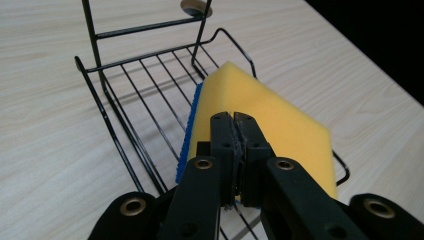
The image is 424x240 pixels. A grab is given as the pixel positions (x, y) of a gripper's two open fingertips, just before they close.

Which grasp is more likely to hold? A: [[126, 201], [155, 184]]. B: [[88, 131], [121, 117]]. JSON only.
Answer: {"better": "B", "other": "off_balance"}

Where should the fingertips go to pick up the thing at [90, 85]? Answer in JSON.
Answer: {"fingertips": [[90, 137], [124, 124]]}

